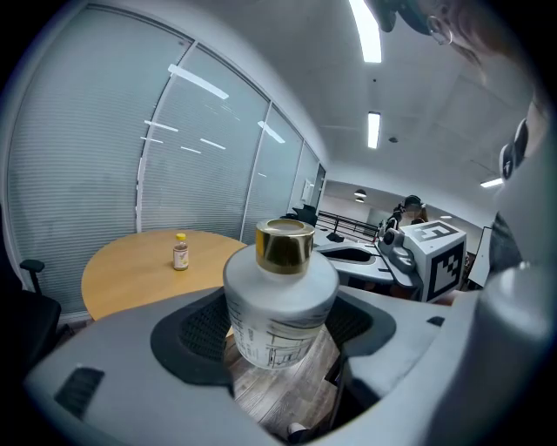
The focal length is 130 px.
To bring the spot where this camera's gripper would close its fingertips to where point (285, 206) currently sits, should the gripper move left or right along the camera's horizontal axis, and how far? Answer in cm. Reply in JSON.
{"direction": "right", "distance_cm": 14.6}

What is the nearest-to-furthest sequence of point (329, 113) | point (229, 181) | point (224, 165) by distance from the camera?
point (224, 165) → point (229, 181) → point (329, 113)

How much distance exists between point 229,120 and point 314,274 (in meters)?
1.500

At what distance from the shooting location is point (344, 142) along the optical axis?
3.475 metres

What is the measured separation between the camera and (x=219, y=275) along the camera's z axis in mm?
578

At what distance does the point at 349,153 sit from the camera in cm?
349.1

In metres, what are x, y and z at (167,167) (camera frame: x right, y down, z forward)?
(-0.833, -0.422, 0.782)

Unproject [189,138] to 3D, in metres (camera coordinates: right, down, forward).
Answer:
(-0.711, -0.681, 0.836)

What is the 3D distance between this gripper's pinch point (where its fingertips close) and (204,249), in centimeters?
83.2

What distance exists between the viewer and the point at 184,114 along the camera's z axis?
2.345 feet

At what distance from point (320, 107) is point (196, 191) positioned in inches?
123.63

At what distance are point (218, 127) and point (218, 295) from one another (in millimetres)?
1400

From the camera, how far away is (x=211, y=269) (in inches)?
23.93

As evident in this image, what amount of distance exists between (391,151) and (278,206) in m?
3.774

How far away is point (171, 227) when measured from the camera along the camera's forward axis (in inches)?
36.81

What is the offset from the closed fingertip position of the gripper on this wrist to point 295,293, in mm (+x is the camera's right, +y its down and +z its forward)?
(0, -22, -55)

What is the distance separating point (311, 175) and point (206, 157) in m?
2.499

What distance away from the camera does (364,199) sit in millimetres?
4542

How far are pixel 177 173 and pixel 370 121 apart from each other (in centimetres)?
284.6

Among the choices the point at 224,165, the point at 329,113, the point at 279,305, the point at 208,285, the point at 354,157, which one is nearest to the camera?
the point at 279,305

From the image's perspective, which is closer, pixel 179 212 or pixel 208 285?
pixel 208 285

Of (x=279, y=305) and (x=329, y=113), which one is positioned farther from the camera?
(x=329, y=113)

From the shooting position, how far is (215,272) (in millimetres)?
595

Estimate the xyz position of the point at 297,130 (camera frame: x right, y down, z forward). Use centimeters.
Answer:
(33.6, -159.5, 196.5)

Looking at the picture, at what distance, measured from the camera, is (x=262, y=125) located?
1.385m

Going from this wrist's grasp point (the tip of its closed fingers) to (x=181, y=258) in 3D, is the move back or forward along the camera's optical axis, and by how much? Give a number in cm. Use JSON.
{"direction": "forward", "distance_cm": 39.7}

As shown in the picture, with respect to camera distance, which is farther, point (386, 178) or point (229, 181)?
point (386, 178)
